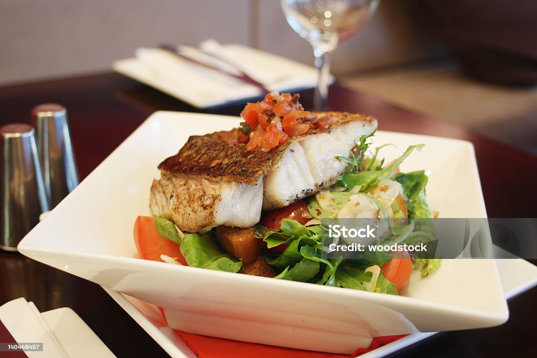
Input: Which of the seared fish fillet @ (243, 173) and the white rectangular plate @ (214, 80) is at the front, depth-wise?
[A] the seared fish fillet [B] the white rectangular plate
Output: [A] the seared fish fillet
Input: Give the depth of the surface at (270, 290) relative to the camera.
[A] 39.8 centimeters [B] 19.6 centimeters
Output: [A] 39.8 centimeters
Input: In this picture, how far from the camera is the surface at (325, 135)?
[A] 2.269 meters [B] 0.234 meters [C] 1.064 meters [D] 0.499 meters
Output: [D] 0.499 meters
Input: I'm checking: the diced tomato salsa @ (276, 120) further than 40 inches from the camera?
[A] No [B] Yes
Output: [A] No
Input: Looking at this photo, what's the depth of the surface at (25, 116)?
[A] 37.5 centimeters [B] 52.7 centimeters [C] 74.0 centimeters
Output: [C] 74.0 centimeters
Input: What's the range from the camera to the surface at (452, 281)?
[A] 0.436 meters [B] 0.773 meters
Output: [A] 0.436 meters
